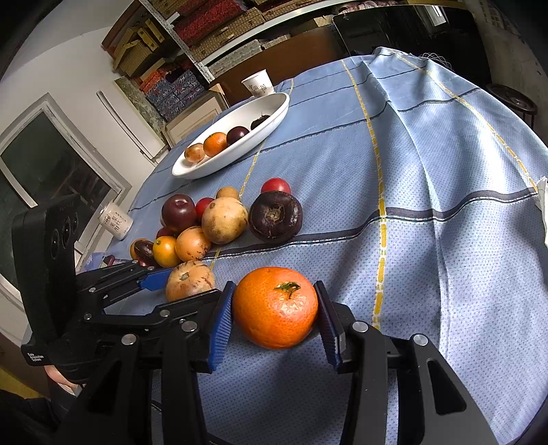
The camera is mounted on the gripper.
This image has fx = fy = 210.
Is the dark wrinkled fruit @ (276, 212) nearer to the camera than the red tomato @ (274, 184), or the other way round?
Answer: The dark wrinkled fruit is nearer.
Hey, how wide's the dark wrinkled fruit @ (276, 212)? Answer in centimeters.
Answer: Around 4.2 centimeters across.
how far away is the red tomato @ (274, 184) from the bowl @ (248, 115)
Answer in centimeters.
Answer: It's about 32.4 centimeters.
